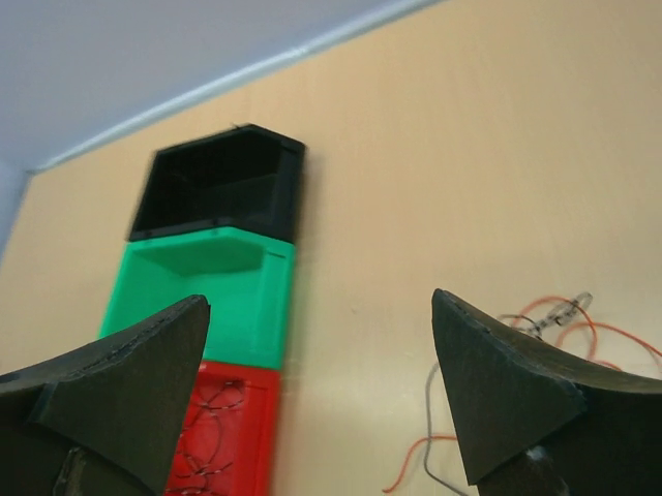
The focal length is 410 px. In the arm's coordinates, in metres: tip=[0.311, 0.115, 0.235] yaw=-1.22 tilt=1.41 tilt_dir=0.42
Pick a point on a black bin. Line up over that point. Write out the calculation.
Black bin: pixel (235, 178)
Where the gripper would land: (448, 397)
Gap right in the picture ≈ -0.213 m
Gap up in the picture ≈ 0.272 m
Picture right, in the arm's axes = (cos(yaw), sin(yaw)) = (cos(-1.22), sin(-1.22)) = (0.344, -0.939)
Picture up, in the arm's axes = (-sin(yaw), cos(yaw)) = (0.939, 0.344)
Move = gap right × picture right + gap up × picture up = -0.213 × (0.344, -0.939) + 0.272 × (0.939, 0.344) = (0.182, 0.294) m
Target = tip + move = (0.311, 0.115) + (0.182, 0.294) = (0.493, 0.409) m
Distance to move = √(0.182² + 0.294²) = 0.346 m
Lined up before the move (within 0.02 m)? 0.346 ≥ 0.02, so no
